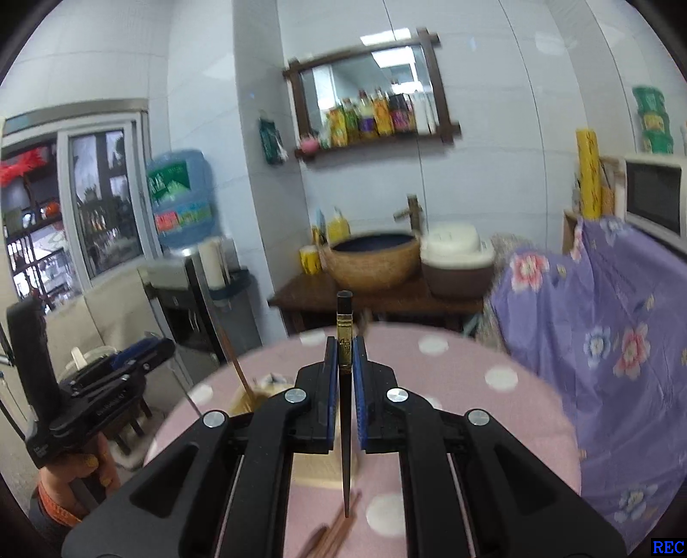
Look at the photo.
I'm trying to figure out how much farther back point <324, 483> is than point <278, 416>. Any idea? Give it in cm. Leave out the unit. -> 22.9
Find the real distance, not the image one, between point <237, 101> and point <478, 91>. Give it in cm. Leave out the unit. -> 100.8
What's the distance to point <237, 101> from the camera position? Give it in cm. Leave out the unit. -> 80.2
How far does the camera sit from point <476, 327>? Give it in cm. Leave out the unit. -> 76.4
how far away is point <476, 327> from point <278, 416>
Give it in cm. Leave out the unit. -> 83.5
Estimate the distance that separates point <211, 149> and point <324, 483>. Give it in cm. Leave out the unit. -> 117.1
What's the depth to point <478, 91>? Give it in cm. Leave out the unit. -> 82.4
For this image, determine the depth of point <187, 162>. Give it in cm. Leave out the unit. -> 80.9
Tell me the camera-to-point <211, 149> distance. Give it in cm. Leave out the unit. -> 92.0
